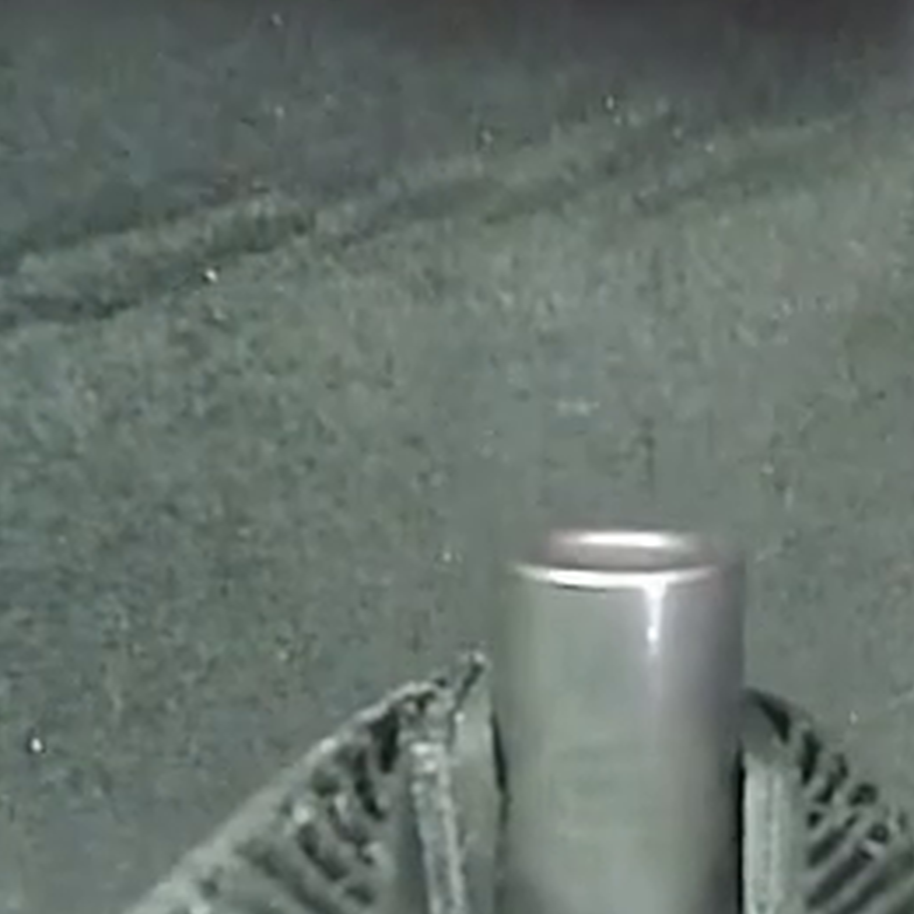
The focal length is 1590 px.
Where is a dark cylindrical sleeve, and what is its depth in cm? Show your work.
Location: (621, 702)
Edges: (506, 793), (740, 793)
Size in pixels = 740 − 506 = 234 px
True size ≈ 1.8 cm
Distance from the camera = focal length × true size / size in pixels = 1590 × 1.8 / 234 = 12.2 cm
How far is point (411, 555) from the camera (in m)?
0.193
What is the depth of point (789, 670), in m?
0.193
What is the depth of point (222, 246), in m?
0.189
